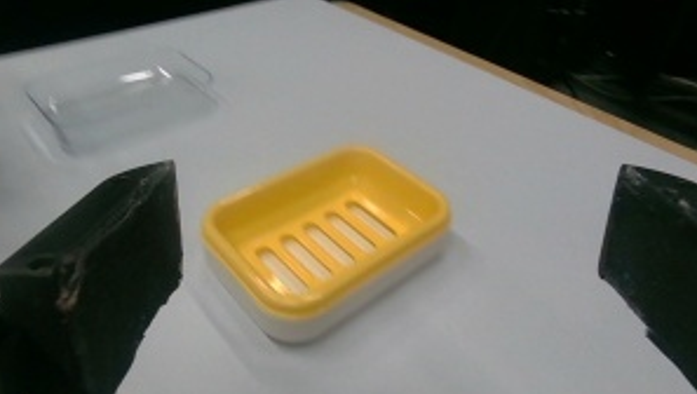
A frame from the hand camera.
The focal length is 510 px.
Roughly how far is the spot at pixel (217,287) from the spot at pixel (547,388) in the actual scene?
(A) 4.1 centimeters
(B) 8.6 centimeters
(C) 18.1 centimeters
(C) 18.1 centimeters
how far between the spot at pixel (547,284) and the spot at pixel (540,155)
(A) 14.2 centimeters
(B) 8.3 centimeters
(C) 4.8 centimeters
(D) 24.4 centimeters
(A) 14.2 centimeters
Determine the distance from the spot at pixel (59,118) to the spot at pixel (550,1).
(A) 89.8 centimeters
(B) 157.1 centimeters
(B) 157.1 centimeters
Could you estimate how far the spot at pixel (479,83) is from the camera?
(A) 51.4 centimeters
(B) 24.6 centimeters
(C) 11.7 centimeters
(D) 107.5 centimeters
(A) 51.4 centimeters
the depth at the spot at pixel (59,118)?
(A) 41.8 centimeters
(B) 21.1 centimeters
(A) 41.8 centimeters
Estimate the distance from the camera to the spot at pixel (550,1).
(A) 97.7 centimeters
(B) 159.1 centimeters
(B) 159.1 centimeters
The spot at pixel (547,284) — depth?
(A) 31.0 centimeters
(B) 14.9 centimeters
(A) 31.0 centimeters
